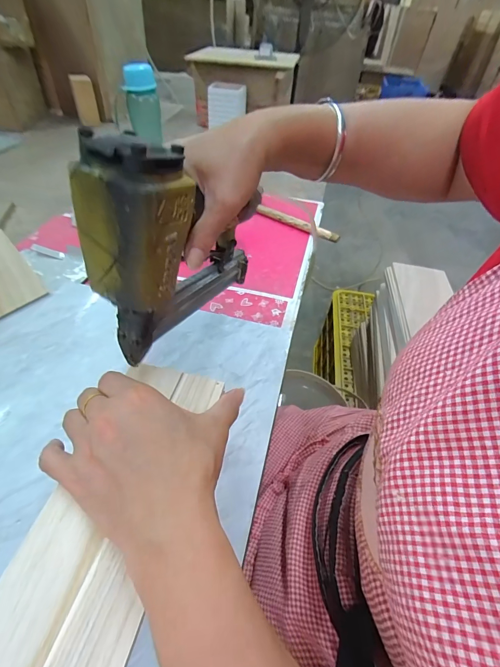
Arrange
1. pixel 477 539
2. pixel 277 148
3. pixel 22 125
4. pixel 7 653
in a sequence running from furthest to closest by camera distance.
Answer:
pixel 22 125 > pixel 277 148 > pixel 7 653 > pixel 477 539

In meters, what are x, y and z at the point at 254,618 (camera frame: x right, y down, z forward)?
(0.002, 0.133, 0.149)

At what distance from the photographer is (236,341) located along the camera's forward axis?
1.606 feet

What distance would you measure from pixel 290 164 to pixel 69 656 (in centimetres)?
36.9

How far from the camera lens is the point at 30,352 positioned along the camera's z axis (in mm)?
446

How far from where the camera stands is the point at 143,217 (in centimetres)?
19.1

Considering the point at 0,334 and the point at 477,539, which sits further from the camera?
the point at 0,334

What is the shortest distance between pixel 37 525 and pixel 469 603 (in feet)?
0.77

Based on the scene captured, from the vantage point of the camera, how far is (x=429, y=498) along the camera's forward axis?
152 mm

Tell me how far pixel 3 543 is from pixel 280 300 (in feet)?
1.52

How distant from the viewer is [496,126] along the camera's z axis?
25.2cm

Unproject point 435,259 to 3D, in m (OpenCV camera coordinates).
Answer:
(1.182, -0.466, 2.108)

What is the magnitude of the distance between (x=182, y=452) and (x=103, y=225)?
14.6 centimetres

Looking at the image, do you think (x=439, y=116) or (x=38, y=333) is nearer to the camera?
(x=439, y=116)

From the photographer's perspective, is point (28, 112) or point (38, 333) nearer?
point (38, 333)

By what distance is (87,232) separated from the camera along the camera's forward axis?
20.9 centimetres

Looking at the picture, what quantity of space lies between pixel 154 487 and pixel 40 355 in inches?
13.88

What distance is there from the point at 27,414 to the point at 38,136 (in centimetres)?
106.4

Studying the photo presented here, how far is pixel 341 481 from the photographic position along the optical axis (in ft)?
1.06

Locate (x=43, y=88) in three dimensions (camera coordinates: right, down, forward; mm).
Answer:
(-719, -851, 1162)

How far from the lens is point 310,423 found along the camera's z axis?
18.89 inches

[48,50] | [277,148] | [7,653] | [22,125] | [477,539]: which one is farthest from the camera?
[22,125]

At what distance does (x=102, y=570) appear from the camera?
19.3 centimetres
